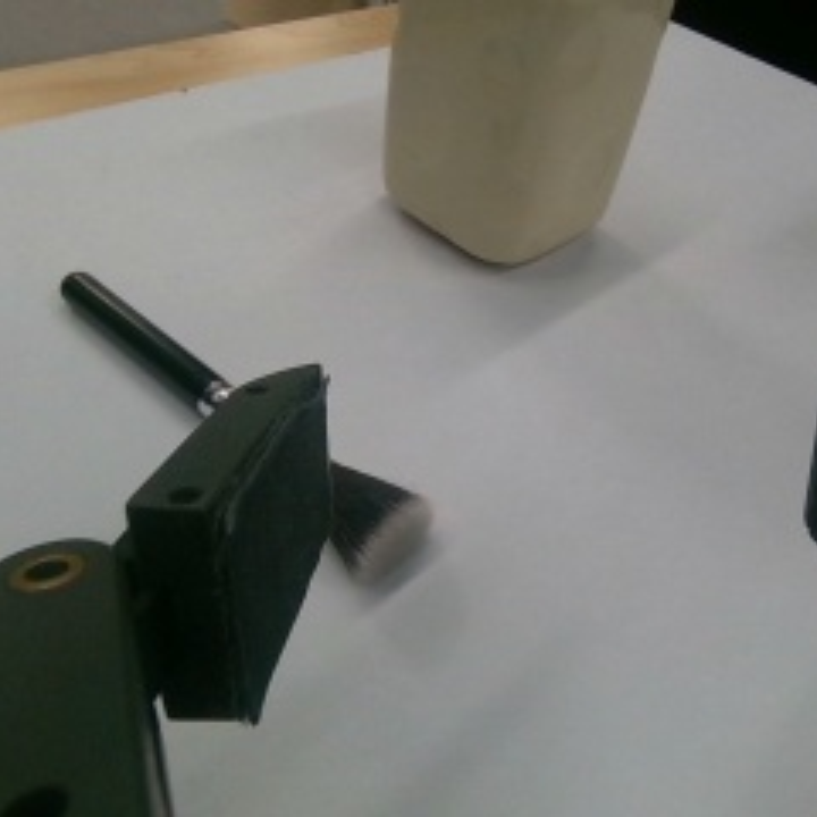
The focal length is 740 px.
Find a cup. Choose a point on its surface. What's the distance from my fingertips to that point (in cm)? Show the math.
Where the fingertips would meet: pixel (562, 422), depth ≈ 11.2 cm
Cup: pixel (519, 117), depth ≈ 25.1 cm
Ahead = object depth − fingertip depth = 25.1 − 11.2 = 13.9 cm
Right of the fingertips ≈ -0.2 cm
Down from the fingertips ≈ -10.1 cm
Total distance = √(ahead² + right² + down²) = √(13.9² + (-0.2)² + (-10.1)²) = 17.2 cm
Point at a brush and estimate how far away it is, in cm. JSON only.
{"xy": [148, 355], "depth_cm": 22.5}
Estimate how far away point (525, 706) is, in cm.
17.9
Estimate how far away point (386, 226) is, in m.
0.313
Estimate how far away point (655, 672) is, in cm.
19.2
